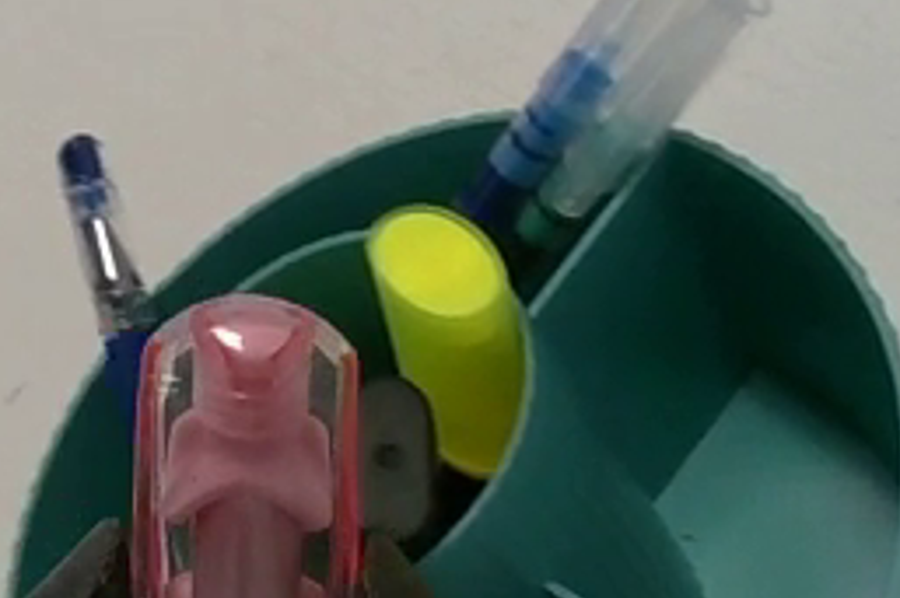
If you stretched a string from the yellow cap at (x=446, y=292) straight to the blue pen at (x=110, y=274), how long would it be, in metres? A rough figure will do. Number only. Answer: 0.09
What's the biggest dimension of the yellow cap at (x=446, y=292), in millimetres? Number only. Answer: 37
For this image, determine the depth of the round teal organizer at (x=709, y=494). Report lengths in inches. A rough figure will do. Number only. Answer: 10
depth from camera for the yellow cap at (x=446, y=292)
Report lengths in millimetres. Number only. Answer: 178
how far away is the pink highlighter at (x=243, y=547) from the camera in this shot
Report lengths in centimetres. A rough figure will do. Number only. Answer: 14
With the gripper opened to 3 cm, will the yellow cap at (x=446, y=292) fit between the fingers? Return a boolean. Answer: True
